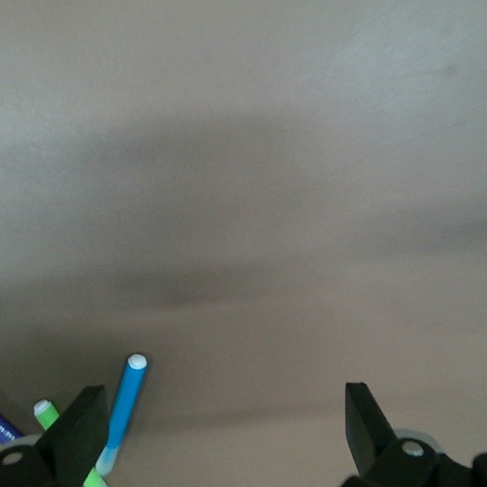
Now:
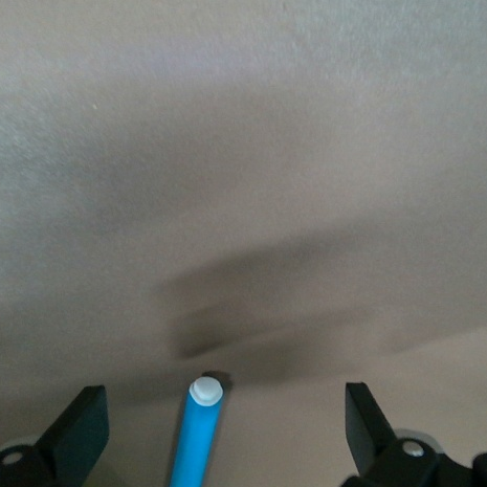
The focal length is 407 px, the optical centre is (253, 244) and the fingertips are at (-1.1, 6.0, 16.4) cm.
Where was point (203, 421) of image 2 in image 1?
[133, 377]
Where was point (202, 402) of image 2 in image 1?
[134, 367]
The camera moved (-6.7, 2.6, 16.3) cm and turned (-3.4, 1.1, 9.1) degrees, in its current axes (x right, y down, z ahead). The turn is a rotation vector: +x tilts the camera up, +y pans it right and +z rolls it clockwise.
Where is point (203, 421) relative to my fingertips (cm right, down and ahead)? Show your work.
Same point in image 1: (133, 377)
Lens distortion: small
With the camera's turn undone = (133, 377) rotated by (3.4, -1.1, -9.1) degrees = (147, 369)
Disparity in x = 147 − 203 = -56 px
Pixels from centre = 147 − 253 = -106 px
Depth = (focal length × move right − pixels from centre × move ahead) / disparity = (407 × (-6.7) − (-106) × 16.3) / (-56) = (-2726.9 − (-1727.8)) / (-56) = -999.1 / (-56) = 17.8 cm
Right of the camera = (x − centre x) × depth / focal length = (203 − 253) × 17.8 / 407 = -2.2 cm
Down from the camera = (y − centre y) × depth / focal length = (421 − 244) × 17.8 / 407 = 7.7 cm
From the fingertips = (right, down, depth) − fingertips = (-2.2, 7.7, 17.8) − (-1.1, 6.0, 16.4) = (-1.1, 1.7, 1.4) cm
Would closing now pinch that exact spot? no
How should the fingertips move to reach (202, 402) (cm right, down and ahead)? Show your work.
Same point in image 1: (134, 367)
Lens distortion: small
With the camera's turn undone = (134, 367) rotated by (3.4, -1.1, -9.1) degrees = (146, 359)
Disparity in x = 146 − 202 = -56 px
Pixels from centre = 146 − 253 = -107 px
Depth = (focal length × move right − pixels from centre × move ahead) / disparity = (407 × (-6.7) − (-107) × 16.3) / (-56) = (-2726.9 − (-1744.1)) / (-56) = -982.8 / (-56) = 17.6 cm
Right of the camera = (x − centre x) × depth / focal length = (202 − 253) × 17.6 / 407 = -2.2 cm
Down from the camera = (y − centre y) × depth / focal length = (402 − 244) × 17.6 / 407 = 6.8 cm
From the fingertips = (right, down, depth) − fingertips = (-2.2, 6.8, 17.6) − (-1.1, 6.0, 16.4) = (-1.1, 0.8, 1.2) cm
Would closing now pinch that exact spot? maybe
